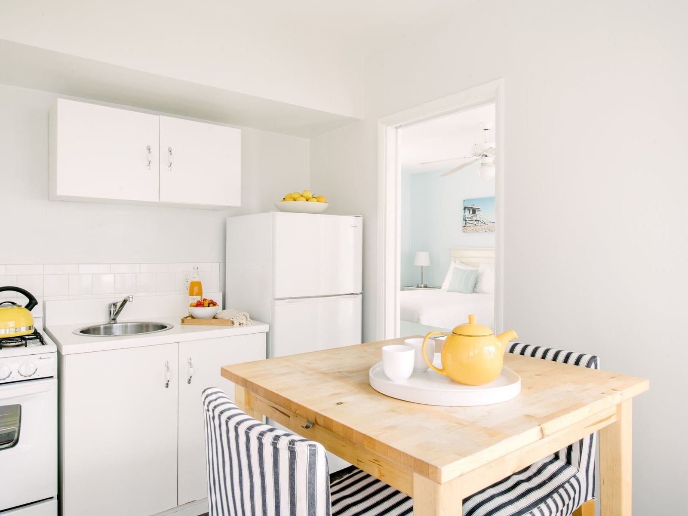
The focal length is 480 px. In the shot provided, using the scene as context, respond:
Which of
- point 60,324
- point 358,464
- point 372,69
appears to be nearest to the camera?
point 358,464

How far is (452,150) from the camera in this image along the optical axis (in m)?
5.70

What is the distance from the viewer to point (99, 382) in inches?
85.9

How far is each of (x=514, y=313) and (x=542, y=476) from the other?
101 cm

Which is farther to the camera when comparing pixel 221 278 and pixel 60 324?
pixel 221 278

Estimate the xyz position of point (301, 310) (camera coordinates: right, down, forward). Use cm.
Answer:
(-25, 30, 280)

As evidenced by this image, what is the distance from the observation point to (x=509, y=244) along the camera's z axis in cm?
232

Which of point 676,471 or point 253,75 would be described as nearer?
point 676,471

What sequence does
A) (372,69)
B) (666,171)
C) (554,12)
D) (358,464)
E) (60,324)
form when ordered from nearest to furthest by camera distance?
(358,464), (666,171), (554,12), (60,324), (372,69)

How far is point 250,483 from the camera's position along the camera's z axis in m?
0.97

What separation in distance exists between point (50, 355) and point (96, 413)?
1.13 ft

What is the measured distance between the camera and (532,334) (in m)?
2.24

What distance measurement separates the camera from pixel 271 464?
91cm

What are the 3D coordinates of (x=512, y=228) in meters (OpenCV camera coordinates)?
(0.81, -0.14, 2.31)

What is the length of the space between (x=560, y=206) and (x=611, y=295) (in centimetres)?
43

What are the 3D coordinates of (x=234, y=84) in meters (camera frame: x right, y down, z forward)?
(-0.61, -0.96, 2.65)

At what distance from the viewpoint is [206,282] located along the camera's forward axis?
319 cm

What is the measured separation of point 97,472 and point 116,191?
137 cm

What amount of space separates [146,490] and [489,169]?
396 cm

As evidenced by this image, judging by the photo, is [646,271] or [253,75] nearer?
[646,271]

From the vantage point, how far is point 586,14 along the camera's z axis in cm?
204

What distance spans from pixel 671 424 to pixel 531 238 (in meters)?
0.91

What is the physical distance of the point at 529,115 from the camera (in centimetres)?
224
